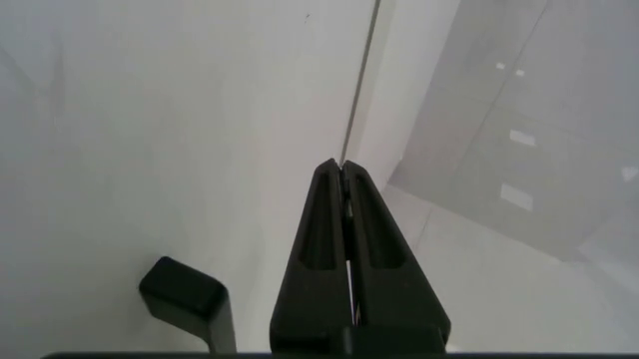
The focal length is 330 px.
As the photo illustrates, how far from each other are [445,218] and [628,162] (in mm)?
486

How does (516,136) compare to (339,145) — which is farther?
(516,136)

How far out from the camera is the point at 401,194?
3.731 feet

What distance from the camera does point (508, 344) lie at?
30.46 inches

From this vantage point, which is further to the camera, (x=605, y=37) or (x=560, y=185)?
(x=560, y=185)

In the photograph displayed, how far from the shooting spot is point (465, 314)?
0.823m

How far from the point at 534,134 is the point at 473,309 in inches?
20.11

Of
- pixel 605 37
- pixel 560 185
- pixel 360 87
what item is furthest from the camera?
pixel 560 185

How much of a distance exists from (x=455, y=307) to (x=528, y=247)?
1.208ft

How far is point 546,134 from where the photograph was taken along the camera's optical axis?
87.9cm

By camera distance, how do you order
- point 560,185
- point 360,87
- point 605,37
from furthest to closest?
1. point 560,185
2. point 605,37
3. point 360,87

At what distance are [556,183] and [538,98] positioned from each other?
0.891 ft

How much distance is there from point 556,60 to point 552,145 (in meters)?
0.231

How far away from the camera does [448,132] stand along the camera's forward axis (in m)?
1.001

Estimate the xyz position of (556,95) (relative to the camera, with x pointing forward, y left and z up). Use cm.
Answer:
(82.4, -61.8, 22.3)

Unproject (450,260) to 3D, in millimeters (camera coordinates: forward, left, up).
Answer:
(944, -390, -234)

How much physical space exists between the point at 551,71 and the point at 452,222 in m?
0.510

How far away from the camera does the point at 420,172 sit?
1133 mm

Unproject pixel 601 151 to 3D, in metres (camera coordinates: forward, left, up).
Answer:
(0.841, -0.750, 0.080)

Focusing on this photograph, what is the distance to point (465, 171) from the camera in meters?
1.048

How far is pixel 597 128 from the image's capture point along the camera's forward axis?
32.27 inches

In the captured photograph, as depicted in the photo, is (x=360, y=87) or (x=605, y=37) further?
(x=605, y=37)

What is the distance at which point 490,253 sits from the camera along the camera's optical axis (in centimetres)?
97.5
